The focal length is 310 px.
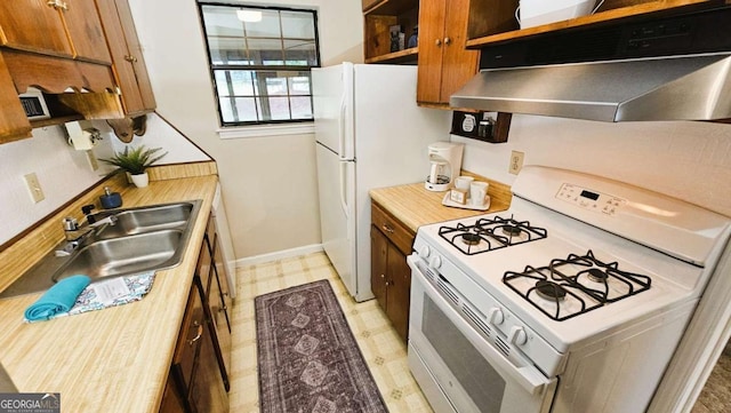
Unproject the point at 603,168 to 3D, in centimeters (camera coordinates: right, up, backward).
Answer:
(98, 16, -126)

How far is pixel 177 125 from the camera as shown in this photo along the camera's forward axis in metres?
2.27

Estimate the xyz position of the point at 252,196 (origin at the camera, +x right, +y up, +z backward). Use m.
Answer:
(-0.97, 0.09, -2.63)

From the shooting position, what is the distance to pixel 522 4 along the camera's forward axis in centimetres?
114

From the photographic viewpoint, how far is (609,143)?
123 centimetres

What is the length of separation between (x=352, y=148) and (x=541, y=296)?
1326 millimetres

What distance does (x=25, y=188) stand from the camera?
1.28m

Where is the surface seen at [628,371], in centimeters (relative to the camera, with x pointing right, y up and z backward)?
(83, -52, -97)

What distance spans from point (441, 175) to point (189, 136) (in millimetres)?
1889

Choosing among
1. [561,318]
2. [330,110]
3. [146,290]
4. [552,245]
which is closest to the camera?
[561,318]

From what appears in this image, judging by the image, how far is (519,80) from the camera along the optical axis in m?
1.15

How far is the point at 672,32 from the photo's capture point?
837 millimetres

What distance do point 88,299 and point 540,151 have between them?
1.91m

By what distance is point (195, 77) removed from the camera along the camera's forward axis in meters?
2.20

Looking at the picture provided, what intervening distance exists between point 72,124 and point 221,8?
1283mm

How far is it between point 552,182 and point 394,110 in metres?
0.98

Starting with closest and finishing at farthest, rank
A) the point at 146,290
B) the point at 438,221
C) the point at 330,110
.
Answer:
the point at 146,290 < the point at 438,221 < the point at 330,110

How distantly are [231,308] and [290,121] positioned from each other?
1560mm

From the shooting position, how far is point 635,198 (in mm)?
1081

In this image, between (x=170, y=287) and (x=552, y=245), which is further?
(x=552, y=245)

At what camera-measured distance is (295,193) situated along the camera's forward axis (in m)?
2.77

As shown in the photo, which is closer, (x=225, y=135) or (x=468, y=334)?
(x=468, y=334)
